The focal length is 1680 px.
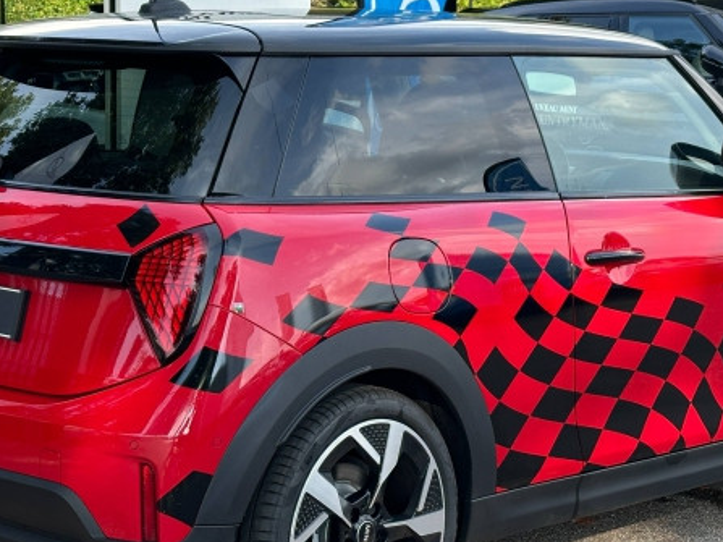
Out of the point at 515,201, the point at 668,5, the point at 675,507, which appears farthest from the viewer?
the point at 668,5

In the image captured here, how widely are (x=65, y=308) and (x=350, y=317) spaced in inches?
26.7

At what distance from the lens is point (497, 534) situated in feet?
14.9

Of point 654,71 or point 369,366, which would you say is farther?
point 654,71

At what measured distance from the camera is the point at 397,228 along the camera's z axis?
4238mm

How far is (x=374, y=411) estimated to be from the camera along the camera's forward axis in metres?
4.12

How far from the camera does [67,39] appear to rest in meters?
4.36

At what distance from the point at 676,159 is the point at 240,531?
1.97m

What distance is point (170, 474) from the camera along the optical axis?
12.5 feet

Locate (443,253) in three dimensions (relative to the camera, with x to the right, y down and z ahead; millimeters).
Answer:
(211, -46, 4305)

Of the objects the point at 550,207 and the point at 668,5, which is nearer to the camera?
the point at 550,207

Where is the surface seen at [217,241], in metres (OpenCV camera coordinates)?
(-0.33, -0.07, 3.88)

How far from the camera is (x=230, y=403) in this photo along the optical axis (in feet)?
12.6

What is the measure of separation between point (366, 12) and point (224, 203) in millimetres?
1203

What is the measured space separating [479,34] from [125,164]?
1158mm

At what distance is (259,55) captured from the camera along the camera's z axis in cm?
416

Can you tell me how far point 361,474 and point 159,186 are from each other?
0.87 m

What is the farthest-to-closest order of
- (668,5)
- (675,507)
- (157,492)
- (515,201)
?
1. (668,5)
2. (675,507)
3. (515,201)
4. (157,492)

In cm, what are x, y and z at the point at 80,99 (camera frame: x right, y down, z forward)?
(-72, -44, 430)

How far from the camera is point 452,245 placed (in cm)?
433

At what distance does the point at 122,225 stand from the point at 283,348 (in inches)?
18.7

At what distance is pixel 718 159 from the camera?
5260mm
